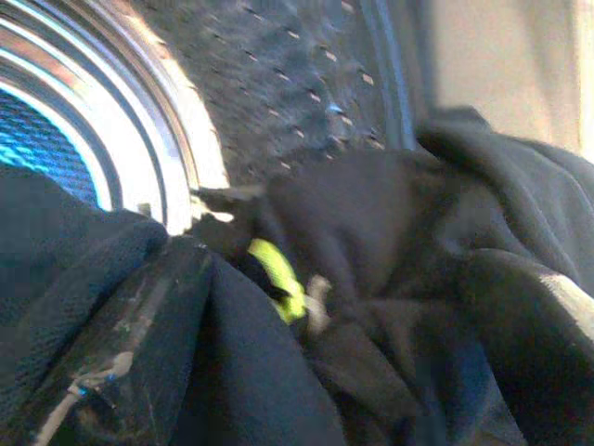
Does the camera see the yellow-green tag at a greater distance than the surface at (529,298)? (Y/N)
Y.

